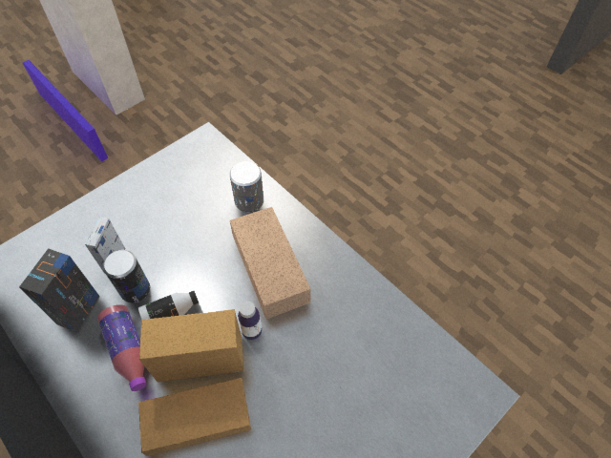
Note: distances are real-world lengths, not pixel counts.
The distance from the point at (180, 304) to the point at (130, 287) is 4.3 inches.
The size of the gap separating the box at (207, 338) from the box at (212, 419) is 0.9 inches.
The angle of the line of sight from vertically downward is 34°.
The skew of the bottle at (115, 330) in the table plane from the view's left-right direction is 62°.
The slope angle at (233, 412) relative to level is 0°.
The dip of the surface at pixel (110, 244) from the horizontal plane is 90°.
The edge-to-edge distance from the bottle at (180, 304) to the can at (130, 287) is 1.2 inches.
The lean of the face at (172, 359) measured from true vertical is 2°.
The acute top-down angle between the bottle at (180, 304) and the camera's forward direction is 63°.
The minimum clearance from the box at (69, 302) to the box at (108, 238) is 2.1 inches.
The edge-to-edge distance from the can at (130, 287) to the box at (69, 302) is 1.7 inches.
